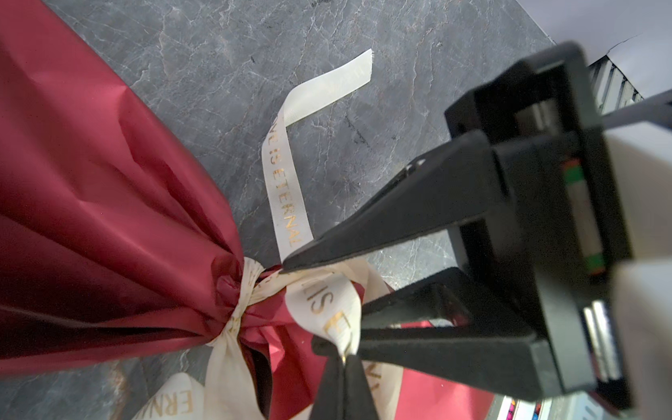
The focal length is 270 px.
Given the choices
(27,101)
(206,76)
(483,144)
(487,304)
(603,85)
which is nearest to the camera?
(483,144)

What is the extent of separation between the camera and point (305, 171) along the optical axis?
23.5 cm

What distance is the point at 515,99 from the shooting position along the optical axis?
8.4 cm

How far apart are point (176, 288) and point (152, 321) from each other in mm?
16

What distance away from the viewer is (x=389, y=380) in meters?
0.104

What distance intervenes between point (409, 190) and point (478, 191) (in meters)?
0.018

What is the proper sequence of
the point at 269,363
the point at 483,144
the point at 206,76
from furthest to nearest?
the point at 206,76 > the point at 269,363 > the point at 483,144

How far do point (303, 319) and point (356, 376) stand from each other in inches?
1.14

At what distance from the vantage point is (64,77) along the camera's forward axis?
13.4cm

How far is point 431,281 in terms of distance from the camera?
126 millimetres

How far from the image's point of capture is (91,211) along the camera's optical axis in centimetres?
10.8

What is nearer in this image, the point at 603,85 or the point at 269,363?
the point at 269,363

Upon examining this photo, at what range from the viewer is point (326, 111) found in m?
0.255

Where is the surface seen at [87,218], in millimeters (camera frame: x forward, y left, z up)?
(107, 97, -3)

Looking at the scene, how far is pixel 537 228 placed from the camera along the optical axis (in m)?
0.072

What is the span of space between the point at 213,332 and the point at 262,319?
2.6 cm

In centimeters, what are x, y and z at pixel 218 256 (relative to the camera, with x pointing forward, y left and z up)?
(14.6, 6.3, -2.4)

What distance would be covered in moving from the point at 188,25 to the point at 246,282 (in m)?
0.207

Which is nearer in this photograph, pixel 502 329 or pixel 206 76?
pixel 502 329

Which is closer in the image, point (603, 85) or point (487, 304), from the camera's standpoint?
point (487, 304)

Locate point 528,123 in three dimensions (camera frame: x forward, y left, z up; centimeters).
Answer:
(8.1, -5.7, 2.4)

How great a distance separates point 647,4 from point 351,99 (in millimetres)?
486

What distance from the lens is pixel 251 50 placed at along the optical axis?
0.244 m
